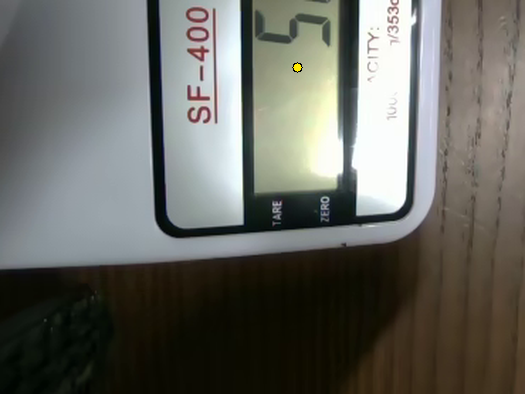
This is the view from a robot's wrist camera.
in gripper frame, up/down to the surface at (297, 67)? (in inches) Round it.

2 inches up

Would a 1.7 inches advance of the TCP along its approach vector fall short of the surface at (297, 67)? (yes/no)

No

